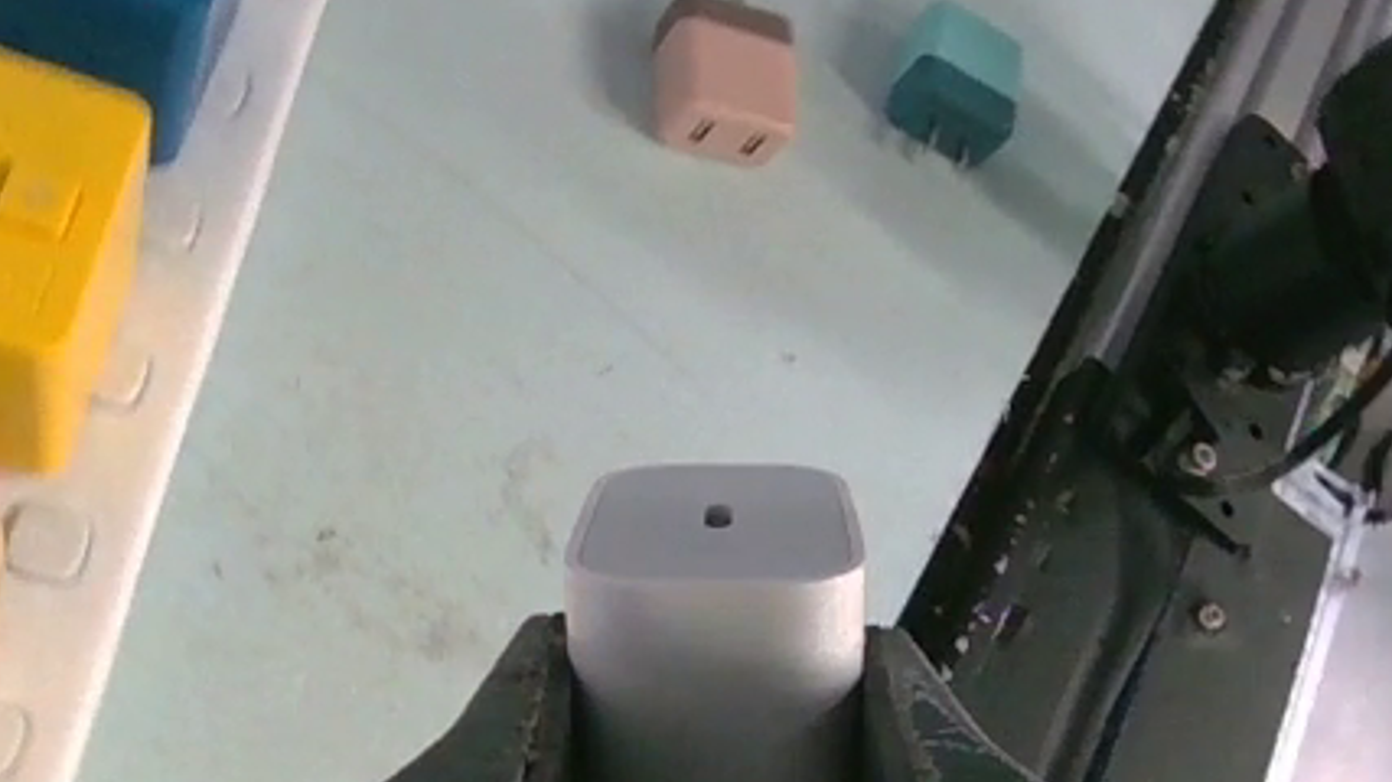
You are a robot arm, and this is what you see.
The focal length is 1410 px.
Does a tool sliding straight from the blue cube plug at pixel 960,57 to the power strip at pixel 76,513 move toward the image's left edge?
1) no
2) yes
2
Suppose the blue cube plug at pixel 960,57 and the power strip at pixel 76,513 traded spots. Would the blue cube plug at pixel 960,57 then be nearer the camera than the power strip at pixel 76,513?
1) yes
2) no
1
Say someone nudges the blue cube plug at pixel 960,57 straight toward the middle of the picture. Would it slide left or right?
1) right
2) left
2
